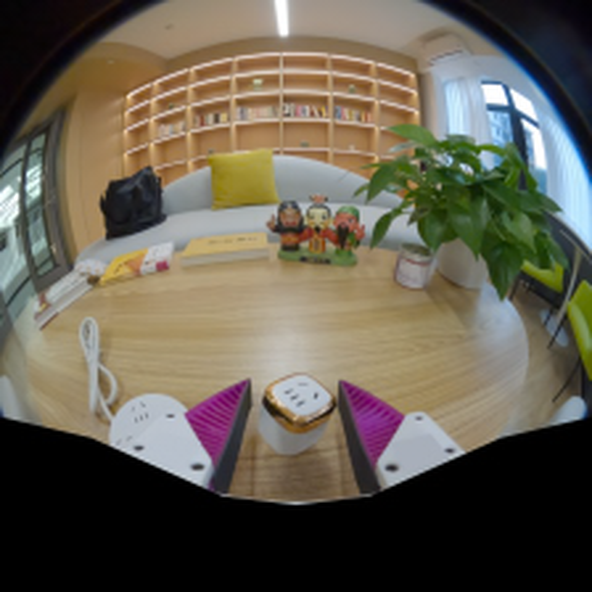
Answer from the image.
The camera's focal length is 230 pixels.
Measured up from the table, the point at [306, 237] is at 0.047 meters.
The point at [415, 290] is 0.000 meters above the table.
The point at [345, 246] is 0.038 meters above the table.
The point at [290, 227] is 0.072 meters above the table.
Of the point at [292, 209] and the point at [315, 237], the point at [292, 209] is higher.
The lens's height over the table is 0.209 meters.
